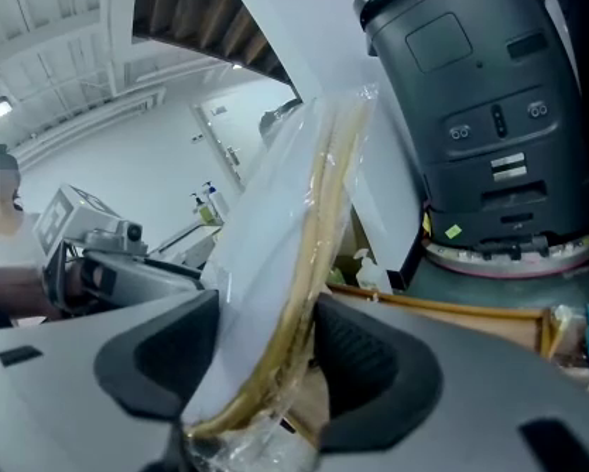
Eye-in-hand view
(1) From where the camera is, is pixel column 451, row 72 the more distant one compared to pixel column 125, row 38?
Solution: No
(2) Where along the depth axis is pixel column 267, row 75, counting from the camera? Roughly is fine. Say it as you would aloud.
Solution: Two thousand fifty-two millimetres
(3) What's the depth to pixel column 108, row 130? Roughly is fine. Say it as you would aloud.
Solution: Two thousand twenty millimetres
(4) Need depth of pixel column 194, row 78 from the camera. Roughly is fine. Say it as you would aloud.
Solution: Two thousand six hundred two millimetres
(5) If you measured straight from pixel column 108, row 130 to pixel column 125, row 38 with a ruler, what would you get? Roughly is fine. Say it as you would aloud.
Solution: One thousand four hundred ninety-four millimetres
